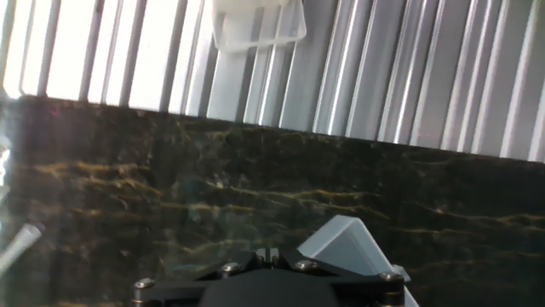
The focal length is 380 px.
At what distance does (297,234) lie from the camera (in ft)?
1.428

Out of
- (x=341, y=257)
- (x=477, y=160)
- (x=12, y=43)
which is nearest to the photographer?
(x=341, y=257)

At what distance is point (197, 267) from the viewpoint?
42.2cm

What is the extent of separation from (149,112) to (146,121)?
0.034ft

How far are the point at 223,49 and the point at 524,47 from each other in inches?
14.25

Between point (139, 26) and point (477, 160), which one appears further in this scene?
point (477, 160)

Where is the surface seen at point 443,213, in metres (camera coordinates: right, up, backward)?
(0.200, -0.075, -0.458)

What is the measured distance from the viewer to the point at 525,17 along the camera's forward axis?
46.5 centimetres

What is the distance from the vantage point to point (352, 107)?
0.438 metres

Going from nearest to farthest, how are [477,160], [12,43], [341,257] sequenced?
[341,257] → [12,43] → [477,160]

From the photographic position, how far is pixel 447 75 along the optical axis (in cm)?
45.3

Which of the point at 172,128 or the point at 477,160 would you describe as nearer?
the point at 172,128

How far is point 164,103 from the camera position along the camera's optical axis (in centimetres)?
40.7

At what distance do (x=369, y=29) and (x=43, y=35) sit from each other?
0.342 m

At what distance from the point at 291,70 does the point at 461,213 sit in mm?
264

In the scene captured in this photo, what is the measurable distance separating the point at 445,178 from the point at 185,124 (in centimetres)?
30.8

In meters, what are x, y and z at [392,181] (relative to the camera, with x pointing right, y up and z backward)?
(0.137, -0.036, -0.448)

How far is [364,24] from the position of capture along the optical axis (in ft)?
1.425

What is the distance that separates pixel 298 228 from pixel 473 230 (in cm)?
21.4

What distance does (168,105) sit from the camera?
0.408 metres

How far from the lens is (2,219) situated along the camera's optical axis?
390 millimetres

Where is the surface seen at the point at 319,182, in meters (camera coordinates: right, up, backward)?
(0.051, -0.036, -0.436)
